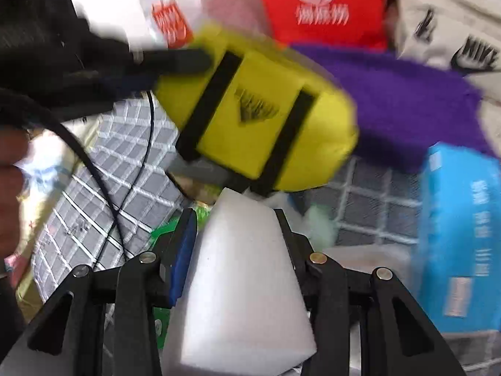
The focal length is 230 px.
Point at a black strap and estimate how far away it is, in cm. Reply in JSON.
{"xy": [188, 140], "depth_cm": 11.6}
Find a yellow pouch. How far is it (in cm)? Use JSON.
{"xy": [259, 115], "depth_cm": 11.8}
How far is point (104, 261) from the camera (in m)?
0.23
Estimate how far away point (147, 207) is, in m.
0.26
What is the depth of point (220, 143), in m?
0.12
